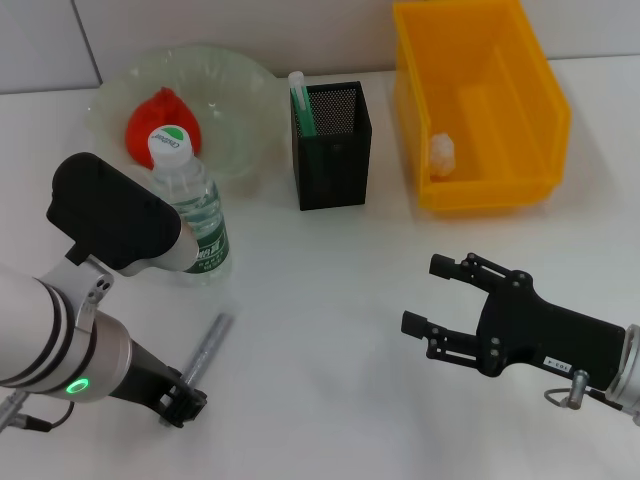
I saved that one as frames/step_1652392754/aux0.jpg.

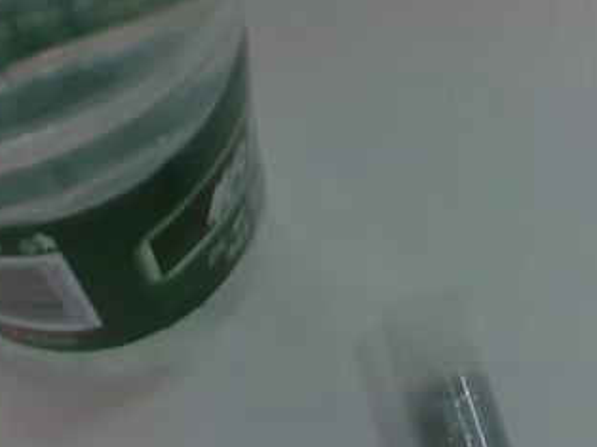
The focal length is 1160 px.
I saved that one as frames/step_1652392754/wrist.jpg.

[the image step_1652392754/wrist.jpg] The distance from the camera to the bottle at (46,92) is twelve centimetres.
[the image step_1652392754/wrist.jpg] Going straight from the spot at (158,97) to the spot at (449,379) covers ten centimetres.
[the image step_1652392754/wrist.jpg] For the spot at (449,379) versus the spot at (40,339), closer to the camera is the spot at (40,339).
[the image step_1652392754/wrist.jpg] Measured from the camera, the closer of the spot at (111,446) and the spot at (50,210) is the spot at (50,210).
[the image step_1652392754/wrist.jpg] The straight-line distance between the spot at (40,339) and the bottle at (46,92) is seven centimetres.
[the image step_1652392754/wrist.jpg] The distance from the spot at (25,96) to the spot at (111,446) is ten centimetres.
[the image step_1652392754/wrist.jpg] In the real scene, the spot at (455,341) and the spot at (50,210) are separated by ten centimetres, point to point.
